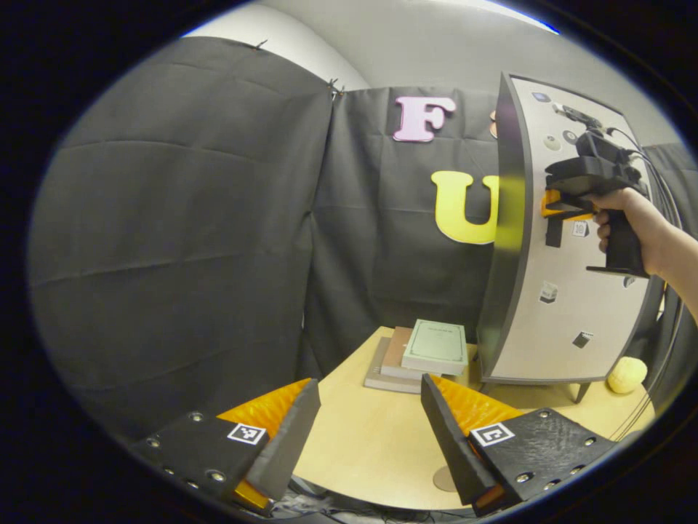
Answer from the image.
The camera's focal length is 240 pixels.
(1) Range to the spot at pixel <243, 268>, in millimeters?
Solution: 786 millimeters.
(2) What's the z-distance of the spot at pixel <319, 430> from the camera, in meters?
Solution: 0.389 meters.
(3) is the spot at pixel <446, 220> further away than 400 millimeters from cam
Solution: Yes.
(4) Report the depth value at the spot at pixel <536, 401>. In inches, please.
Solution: 15.0 inches.
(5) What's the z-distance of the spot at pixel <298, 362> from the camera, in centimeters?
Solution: 107.9 centimeters.
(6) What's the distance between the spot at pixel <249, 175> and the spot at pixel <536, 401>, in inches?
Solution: 49.9 inches.
